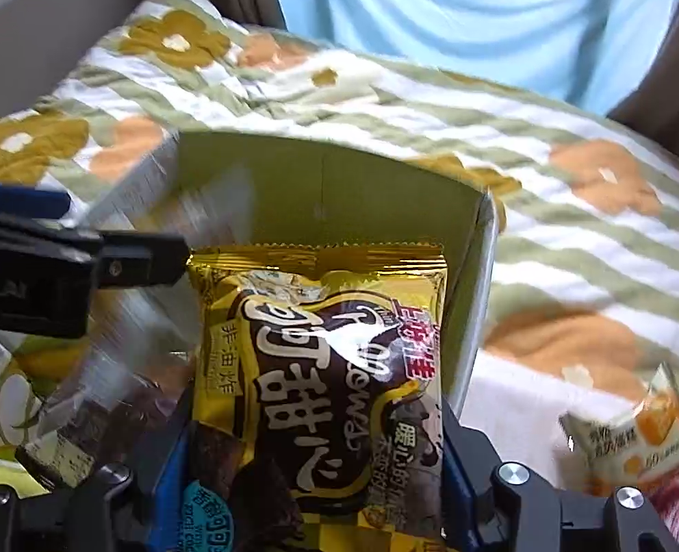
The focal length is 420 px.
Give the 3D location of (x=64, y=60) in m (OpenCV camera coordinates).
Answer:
(-0.787, -0.641, 0.916)

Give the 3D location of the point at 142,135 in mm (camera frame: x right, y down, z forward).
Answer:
(-420, -307, 799)

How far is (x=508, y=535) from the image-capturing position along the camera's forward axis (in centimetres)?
6.2

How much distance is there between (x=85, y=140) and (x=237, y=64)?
1.587 feet

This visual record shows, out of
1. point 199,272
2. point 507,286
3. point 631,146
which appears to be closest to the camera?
point 199,272

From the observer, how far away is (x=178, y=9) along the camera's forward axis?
102.0 centimetres

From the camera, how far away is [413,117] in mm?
910

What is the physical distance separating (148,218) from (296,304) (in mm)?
254

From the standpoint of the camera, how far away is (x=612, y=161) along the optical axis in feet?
2.675

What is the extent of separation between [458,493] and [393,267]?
0.202ft

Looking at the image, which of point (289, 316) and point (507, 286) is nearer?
point (289, 316)

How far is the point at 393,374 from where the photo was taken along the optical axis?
0.292 ft

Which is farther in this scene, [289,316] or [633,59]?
[633,59]

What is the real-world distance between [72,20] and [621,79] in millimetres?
1735

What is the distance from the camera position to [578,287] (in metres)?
0.591

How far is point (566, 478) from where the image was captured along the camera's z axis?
0.258 meters

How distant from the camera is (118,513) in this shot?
0.063 metres

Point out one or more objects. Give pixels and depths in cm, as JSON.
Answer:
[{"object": "gold bag", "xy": [323, 435], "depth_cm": 8.4}]
